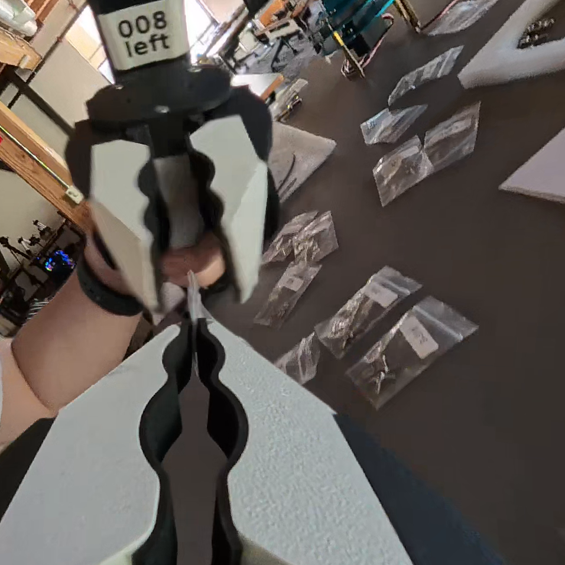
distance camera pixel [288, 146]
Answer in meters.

Roughly 0.65m.

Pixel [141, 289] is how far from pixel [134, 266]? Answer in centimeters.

Roughly 1cm.

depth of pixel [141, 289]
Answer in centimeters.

Roughly 16cm.

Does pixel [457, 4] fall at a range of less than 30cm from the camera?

No.

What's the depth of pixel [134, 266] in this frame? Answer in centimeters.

Roughly 16cm.

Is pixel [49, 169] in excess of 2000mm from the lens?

Yes.

